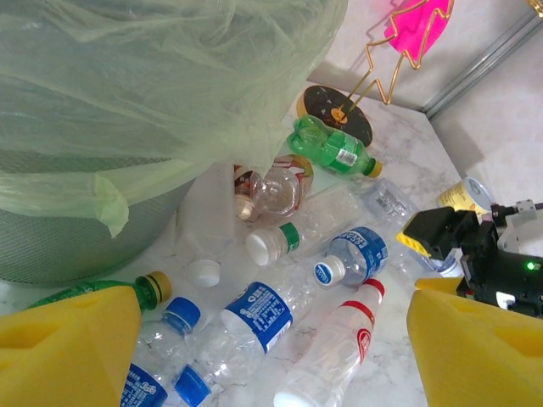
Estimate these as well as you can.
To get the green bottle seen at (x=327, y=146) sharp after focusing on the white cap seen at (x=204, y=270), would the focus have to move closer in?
no

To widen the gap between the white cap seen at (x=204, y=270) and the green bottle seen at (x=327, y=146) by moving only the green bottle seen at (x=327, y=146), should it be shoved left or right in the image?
right

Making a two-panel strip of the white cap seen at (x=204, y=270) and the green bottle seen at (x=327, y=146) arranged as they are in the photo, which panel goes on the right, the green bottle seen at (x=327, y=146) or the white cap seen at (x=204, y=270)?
the green bottle

